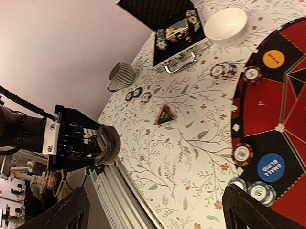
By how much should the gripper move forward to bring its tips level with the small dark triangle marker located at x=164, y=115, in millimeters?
That'd be 327 millimeters.
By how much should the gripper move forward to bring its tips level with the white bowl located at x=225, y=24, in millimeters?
That'd be 353 millimeters.
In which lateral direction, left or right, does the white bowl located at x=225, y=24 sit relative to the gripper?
That's right.
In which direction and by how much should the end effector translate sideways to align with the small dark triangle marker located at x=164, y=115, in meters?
Probably 0.029 meters to the right.
